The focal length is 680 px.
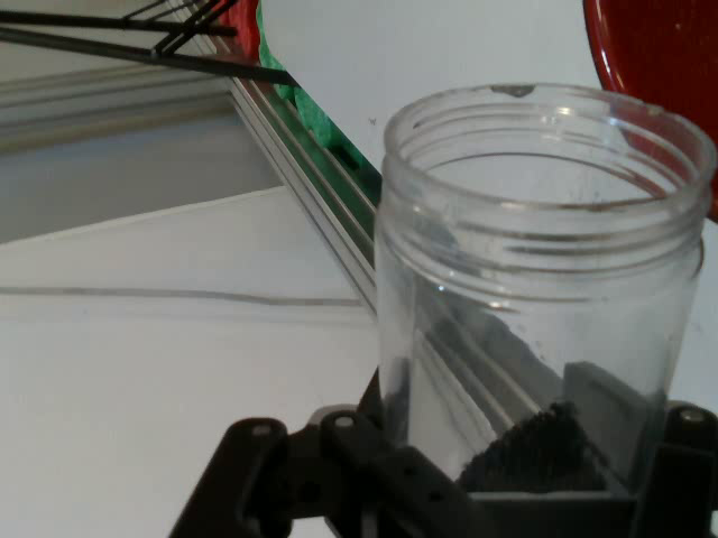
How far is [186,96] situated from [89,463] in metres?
0.66

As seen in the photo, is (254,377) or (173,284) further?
(173,284)

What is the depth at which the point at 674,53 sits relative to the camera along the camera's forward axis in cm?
22.3

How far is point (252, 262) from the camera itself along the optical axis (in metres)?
0.80

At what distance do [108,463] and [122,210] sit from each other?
1.274 ft

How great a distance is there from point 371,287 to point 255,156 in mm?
398

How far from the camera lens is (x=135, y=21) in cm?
96.3

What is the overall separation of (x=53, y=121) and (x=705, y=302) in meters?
0.95

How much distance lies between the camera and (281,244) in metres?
0.83

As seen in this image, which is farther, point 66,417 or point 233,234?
point 233,234

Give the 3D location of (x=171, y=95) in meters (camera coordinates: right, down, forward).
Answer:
(-0.292, -0.272, 1.067)

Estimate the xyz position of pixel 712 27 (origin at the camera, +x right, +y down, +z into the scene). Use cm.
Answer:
(11.6, -7.9, 22.3)

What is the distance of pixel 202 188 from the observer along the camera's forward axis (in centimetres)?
92.3

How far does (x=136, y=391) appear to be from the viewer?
0.65m

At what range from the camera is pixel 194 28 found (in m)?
0.82

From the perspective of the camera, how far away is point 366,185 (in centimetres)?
80.8

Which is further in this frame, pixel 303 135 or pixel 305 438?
pixel 303 135

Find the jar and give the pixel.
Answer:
[539,281]
